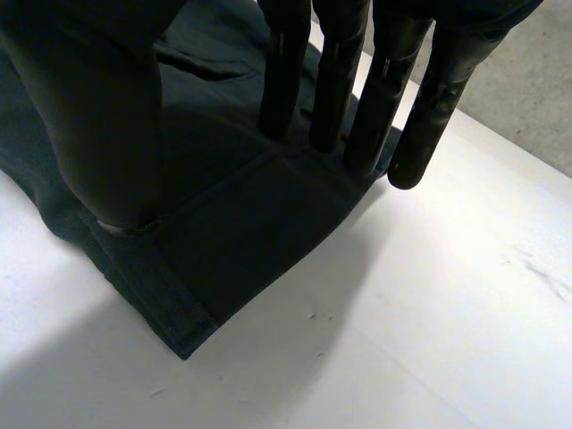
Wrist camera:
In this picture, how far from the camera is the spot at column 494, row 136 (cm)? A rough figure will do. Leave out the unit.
53
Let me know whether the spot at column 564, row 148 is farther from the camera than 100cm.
No.
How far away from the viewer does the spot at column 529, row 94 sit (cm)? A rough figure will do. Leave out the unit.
52
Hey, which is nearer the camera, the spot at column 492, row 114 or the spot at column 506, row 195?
spot at column 506, row 195
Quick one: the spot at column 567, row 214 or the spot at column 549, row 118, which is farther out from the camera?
spot at column 549, row 118
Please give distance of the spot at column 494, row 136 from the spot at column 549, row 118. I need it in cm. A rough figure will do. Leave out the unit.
8
